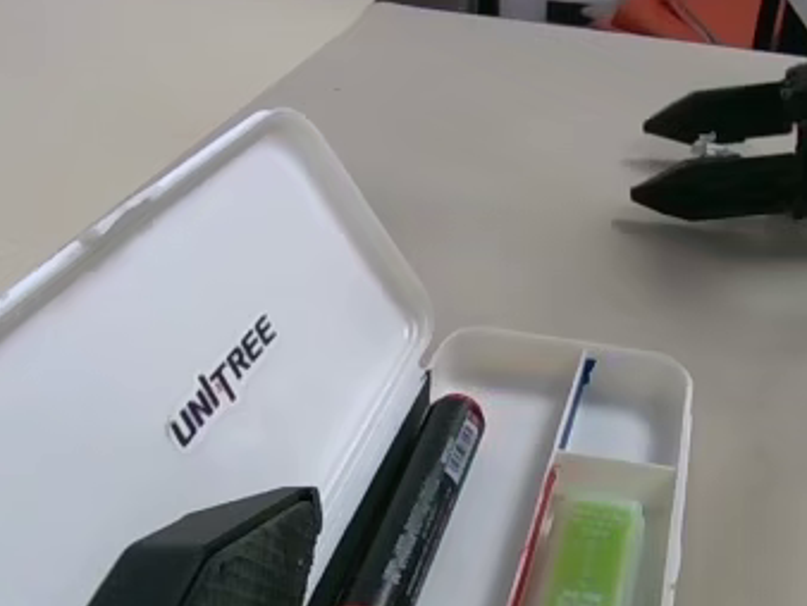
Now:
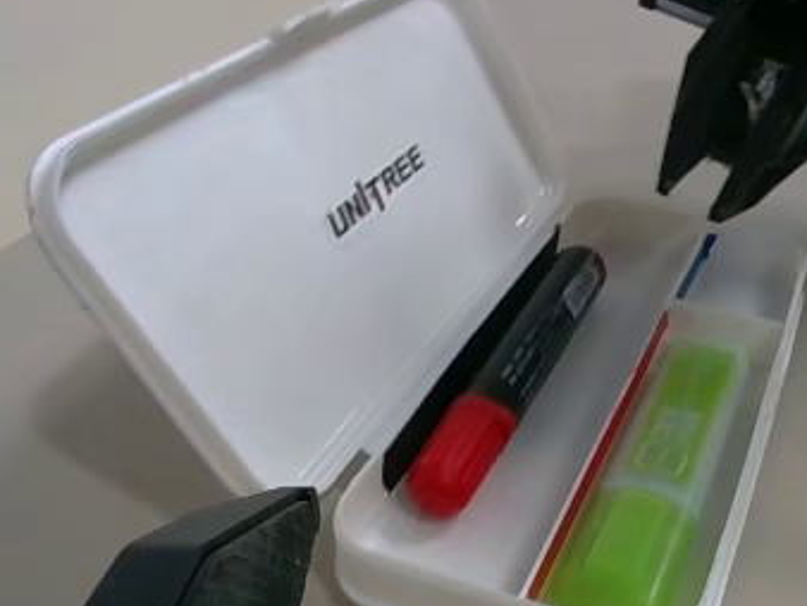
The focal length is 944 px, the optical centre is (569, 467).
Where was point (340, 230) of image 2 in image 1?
[185, 437]
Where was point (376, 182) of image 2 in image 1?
[222, 370]
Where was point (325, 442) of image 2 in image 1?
out of view
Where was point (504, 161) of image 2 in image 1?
[363, 308]
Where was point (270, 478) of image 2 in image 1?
out of view
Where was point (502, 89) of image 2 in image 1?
[353, 230]
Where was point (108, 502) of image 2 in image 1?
out of view
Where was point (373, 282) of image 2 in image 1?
[229, 488]
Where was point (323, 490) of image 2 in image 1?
out of view
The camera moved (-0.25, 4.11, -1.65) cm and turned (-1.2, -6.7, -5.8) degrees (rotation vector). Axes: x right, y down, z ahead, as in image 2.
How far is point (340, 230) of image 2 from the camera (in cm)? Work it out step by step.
Match in image 1: (185, 437)
Lens distortion: small
Corrected for the turn = (185, 437) rotated by (1.2, 6.7, 5.8) degrees = (313, 387)
Parallax in y = 387 − 230 = 157 px
Pixels from centre = 387 − 467 = -80 px
Depth = (focal length × move down − pixels from centre × move ahead) / parallax = (944 × 4.11 − (-80) × (-1.65)) / 157 = (3879.84 − 132) / 157 = 3747.84 / 157 = 23.9 cm
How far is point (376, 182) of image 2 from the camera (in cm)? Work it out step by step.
Match in image 1: (222, 370)
Lens distortion: small
Corrected for the turn = (222, 370) rotated by (1.2, 6.7, 5.8) degrees = (354, 326)
Parallax in y = 326 − 182 = 144 px
Pixels from centre = 326 − 467 = -141 px
Depth = (focal length × move down − pixels from centre × move ahead) / parallax = (944 × 4.11 − (-141) × (-1.65)) / 144 = (3879.84 − 232.65) / 144 = 3647.19 / 144 = 25.3 cm
